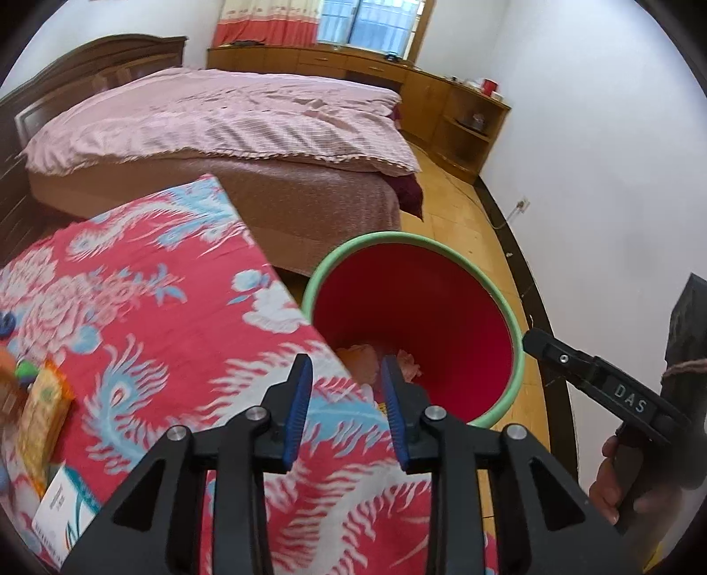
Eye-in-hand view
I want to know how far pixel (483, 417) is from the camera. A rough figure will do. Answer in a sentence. The camera's distance to pixel (483, 417) comes out to 20 centimeters.
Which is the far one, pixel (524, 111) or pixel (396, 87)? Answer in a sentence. Checking pixel (524, 111) against pixel (396, 87), the farther from the camera turns out to be pixel (396, 87).
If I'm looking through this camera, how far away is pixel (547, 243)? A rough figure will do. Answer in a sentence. From where the picture was taken, pixel (547, 243) is about 107 centimeters away.
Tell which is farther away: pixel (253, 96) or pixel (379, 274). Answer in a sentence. Of pixel (253, 96) and pixel (379, 274), the one with the larger depth is pixel (253, 96).
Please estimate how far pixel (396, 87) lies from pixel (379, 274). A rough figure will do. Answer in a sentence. Measured point to point, pixel (396, 87) and pixel (379, 274) are 275 centimeters apart.
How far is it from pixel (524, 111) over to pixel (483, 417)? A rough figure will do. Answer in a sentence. The estimated distance from pixel (483, 417) to pixel (524, 111) is 208 centimeters.
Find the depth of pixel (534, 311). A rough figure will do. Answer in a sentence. The image puts pixel (534, 311) at a depth of 108 centimeters.
